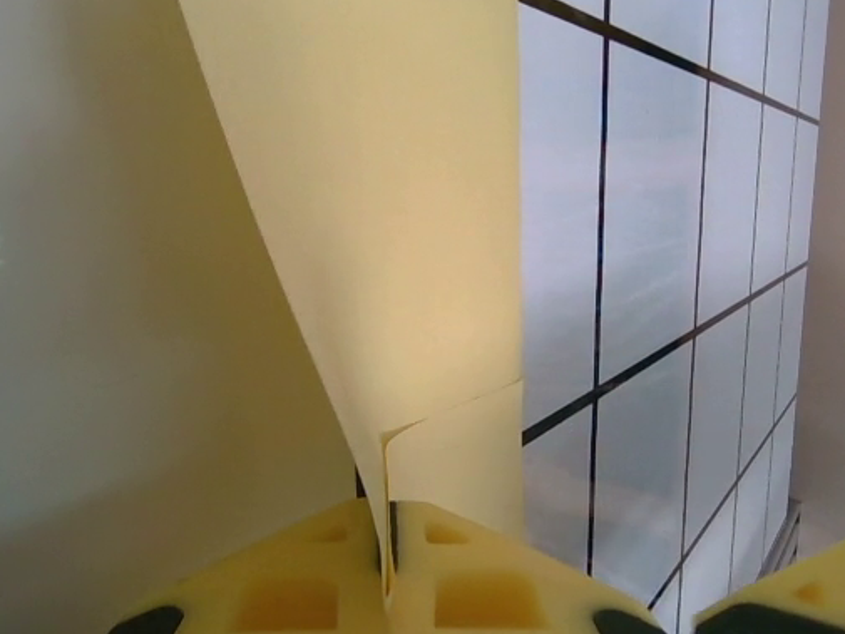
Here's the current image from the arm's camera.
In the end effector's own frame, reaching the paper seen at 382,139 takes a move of 0.001 metres to the left, 0.046 metres up and 0.041 metres forward.
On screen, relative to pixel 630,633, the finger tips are higher.
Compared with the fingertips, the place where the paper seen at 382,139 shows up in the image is higher.
